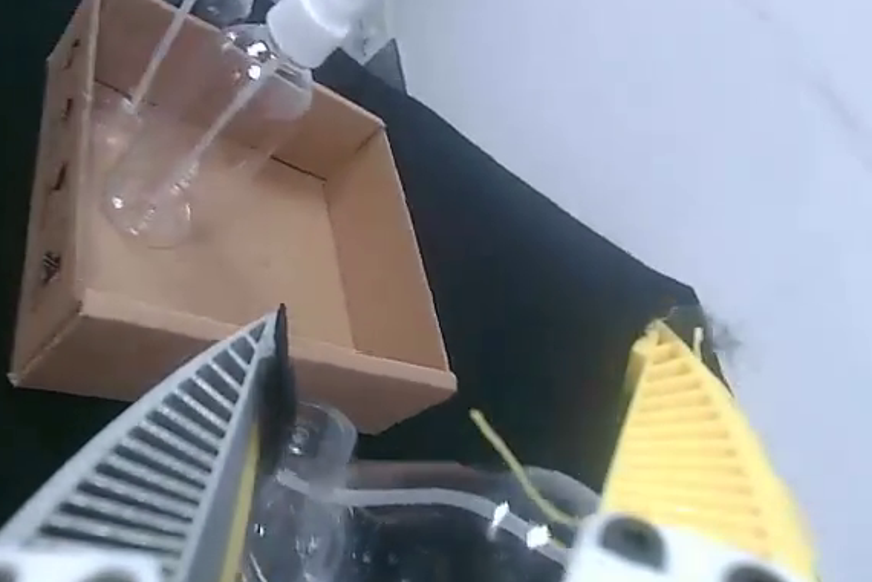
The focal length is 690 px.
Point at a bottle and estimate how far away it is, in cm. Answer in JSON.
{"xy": [234, 114], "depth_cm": 26.0}
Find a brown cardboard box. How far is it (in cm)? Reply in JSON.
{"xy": [115, 310], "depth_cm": 19.9}
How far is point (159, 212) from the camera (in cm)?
30.3
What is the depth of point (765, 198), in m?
0.877
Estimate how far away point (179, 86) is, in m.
0.282
